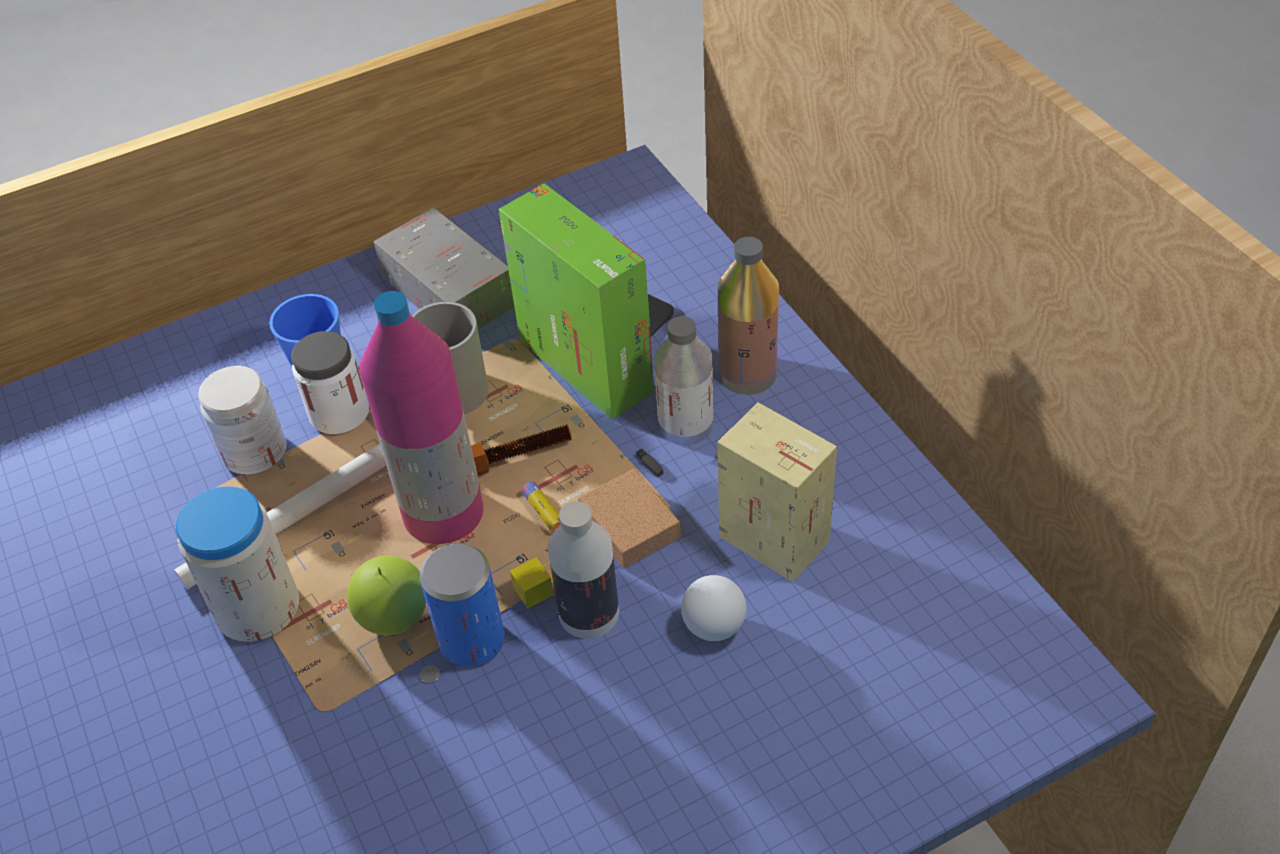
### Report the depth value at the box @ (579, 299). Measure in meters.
1.52 meters

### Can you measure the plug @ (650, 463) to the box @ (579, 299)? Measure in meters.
0.20 meters

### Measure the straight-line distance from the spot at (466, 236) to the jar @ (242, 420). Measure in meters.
0.38 meters

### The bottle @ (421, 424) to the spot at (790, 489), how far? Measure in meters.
0.36 meters

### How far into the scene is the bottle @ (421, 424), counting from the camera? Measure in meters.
1.38 meters

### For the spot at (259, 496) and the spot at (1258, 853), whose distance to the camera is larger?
the spot at (1258, 853)

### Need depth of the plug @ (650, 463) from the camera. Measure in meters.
1.57 meters

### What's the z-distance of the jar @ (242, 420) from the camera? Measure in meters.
1.53 meters

